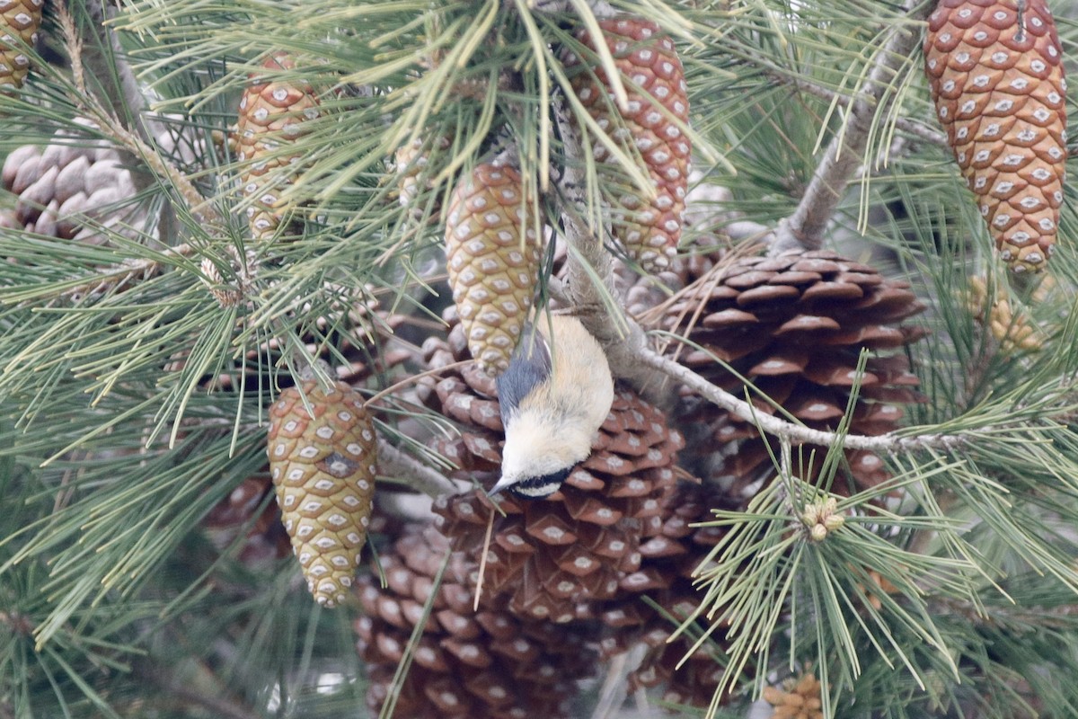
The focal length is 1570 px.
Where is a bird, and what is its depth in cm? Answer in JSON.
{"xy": [550, 404], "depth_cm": 66.6}
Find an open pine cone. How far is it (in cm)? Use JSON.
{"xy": [797, 354], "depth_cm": 68.5}
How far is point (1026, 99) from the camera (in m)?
0.552
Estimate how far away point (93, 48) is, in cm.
65.2
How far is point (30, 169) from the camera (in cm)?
77.6
